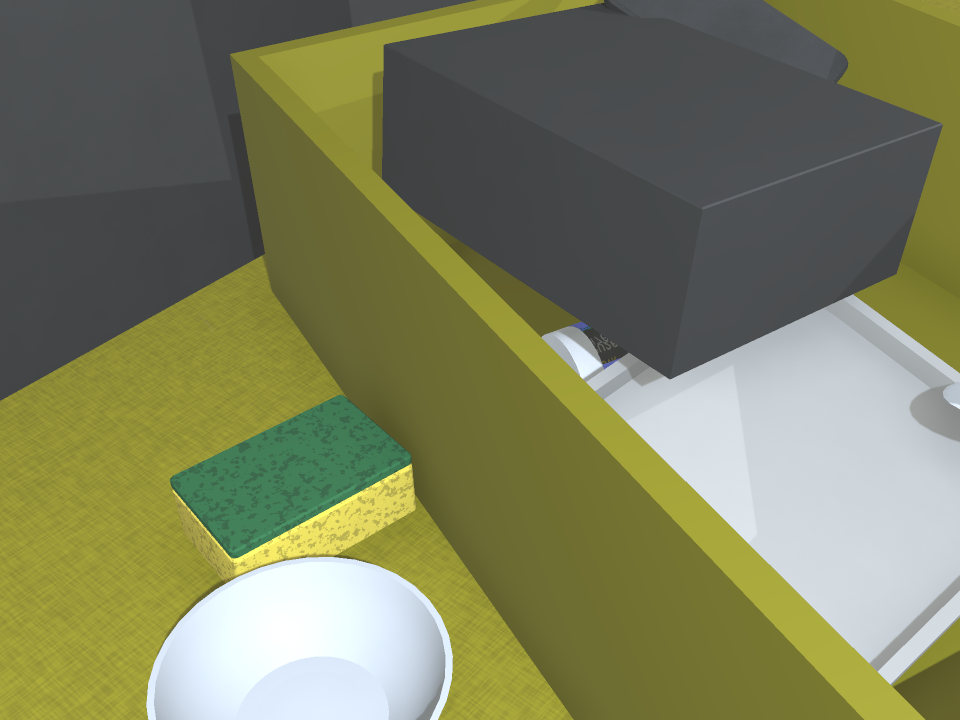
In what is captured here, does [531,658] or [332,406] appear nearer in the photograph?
[531,658]

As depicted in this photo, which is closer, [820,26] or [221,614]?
[221,614]

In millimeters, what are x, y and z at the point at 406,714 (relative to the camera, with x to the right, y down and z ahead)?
(-32, 153, 478)

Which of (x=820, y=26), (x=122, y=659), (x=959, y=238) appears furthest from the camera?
(x=820, y=26)

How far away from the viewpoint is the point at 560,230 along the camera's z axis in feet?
1.795

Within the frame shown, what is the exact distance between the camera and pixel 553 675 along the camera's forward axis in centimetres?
49.1

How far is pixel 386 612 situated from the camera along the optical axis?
1.665 ft

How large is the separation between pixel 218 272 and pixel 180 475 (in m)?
0.439

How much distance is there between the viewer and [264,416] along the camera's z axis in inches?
25.96

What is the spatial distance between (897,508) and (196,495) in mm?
343

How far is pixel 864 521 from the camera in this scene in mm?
535

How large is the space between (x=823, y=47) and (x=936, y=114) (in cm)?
8.2

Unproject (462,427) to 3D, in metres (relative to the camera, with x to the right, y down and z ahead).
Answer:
(-0.008, 0.030, 0.497)

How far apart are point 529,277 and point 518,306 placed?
0.158 meters

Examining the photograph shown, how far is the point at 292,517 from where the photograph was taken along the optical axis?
21.06 inches

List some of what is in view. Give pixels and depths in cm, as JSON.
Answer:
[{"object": "box", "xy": [652, 174], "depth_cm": 49.4}]

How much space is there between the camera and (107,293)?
88.9cm

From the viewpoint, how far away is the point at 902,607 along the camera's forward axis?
507 mm
